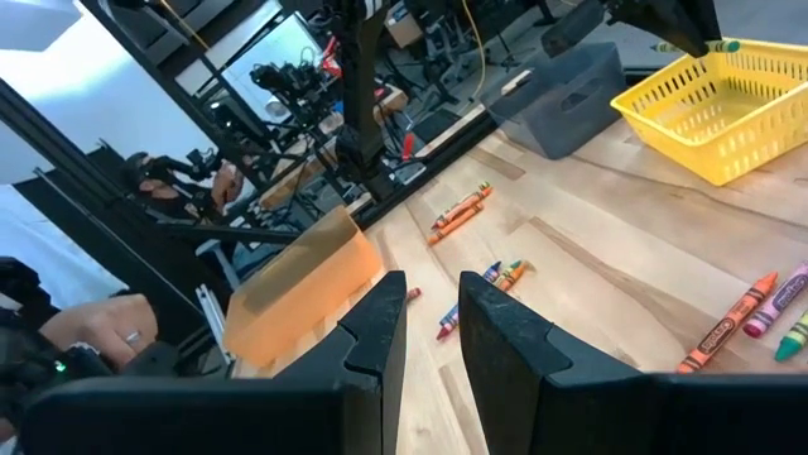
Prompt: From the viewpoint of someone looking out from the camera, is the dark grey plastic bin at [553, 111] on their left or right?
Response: right

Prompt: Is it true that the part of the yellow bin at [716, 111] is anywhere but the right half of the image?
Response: no

